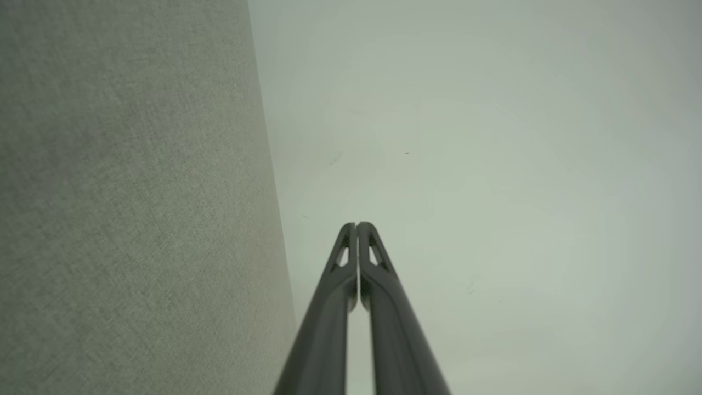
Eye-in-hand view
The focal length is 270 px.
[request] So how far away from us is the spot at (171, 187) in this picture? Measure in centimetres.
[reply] 16.1 centimetres
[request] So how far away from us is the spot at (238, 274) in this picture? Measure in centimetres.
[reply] 25.8 centimetres
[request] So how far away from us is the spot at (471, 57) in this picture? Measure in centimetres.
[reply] 50.0 centimetres
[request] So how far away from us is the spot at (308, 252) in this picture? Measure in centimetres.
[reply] 77.5 centimetres
